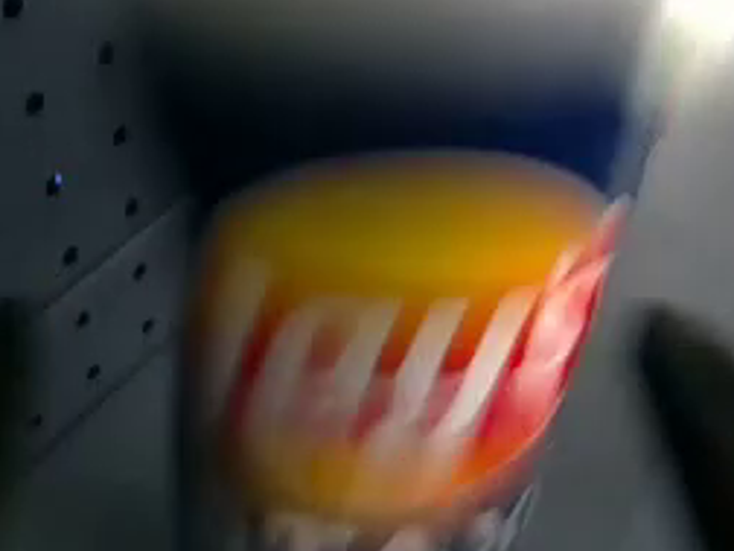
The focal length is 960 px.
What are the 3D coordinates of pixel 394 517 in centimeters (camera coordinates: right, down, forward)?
(0.3, 3.2, 12.5)

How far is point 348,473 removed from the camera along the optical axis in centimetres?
12.0

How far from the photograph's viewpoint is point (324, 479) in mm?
121

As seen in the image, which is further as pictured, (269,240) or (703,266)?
(703,266)

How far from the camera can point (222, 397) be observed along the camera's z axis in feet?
0.393

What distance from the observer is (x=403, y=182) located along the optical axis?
0.102m

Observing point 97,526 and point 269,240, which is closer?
point 269,240

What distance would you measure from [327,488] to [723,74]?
1.250 feet

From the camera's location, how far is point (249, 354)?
0.373 feet

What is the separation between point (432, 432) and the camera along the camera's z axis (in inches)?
4.60

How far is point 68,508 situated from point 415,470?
18.5 cm

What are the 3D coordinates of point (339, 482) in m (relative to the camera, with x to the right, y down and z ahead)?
(-0.004, 0.027, 0.121)

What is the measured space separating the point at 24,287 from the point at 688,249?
236mm

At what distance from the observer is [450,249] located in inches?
4.08

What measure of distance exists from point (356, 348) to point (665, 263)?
10.55 inches

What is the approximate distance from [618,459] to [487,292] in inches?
7.90

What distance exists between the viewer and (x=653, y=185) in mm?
389

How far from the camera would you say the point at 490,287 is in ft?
0.348

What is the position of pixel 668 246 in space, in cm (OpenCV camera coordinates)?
(10.8, -1.0, 36.3)
